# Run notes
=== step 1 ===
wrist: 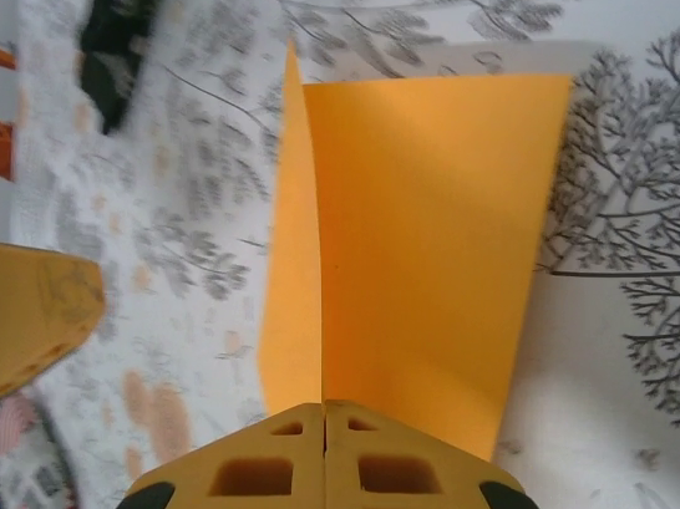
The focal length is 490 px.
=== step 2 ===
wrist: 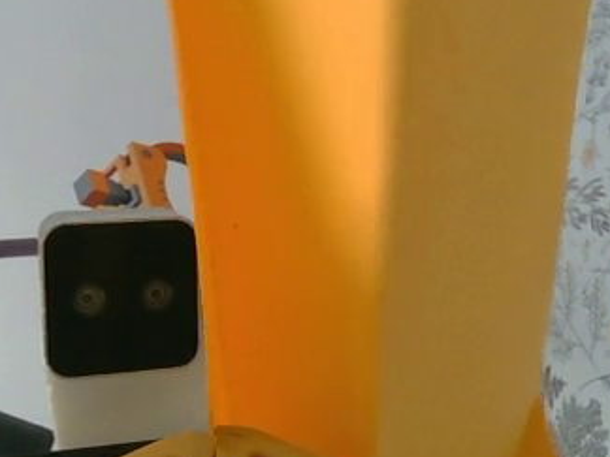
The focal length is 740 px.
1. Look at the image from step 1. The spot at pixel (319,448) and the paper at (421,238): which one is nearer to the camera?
The spot at pixel (319,448).
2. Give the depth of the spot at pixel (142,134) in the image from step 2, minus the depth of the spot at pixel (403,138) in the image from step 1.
0.524 m.
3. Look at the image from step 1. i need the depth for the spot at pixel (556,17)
0.100 m.
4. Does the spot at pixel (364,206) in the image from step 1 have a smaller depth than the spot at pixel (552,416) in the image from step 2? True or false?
True.
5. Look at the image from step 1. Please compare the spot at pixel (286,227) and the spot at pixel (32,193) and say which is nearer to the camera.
The spot at pixel (286,227).
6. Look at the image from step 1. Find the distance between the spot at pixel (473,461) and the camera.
0.070 m.
